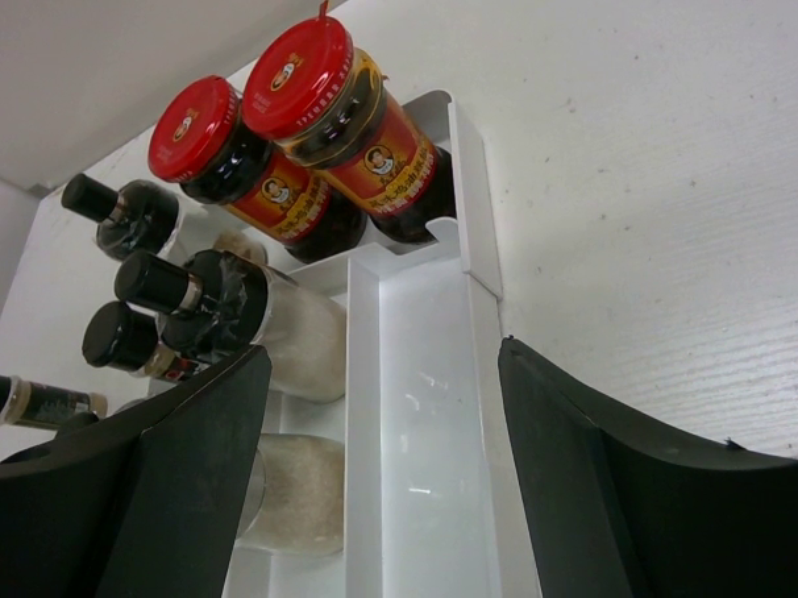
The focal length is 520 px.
The condiment bottle at x=316, y=98, relative to the gripper: left side or right side? Reply in plain English. -> Left for the condiment bottle at x=316, y=98.
Estimate the straight-line distance from the gripper tips to the white divided tray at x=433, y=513. Report lengths in mm. No need to be exact. Reply in plain English. -> That's about 153mm.
how far is the condiment bottle at x=316, y=98 in front of gripper along the direction its pointing
Report lengths in mm. No need to be exact. Reply in plain English. -> About 129mm, forward only.
hmm, the dark black-capped bottle at x=7, y=399... left of my hand or right? Reply in plain English. -> I'd say left.
Estimate depth: the dark black-capped bottle at x=7, y=399. Report lengths in mm. No need to be exact. Reply in plain English. -> 408mm.
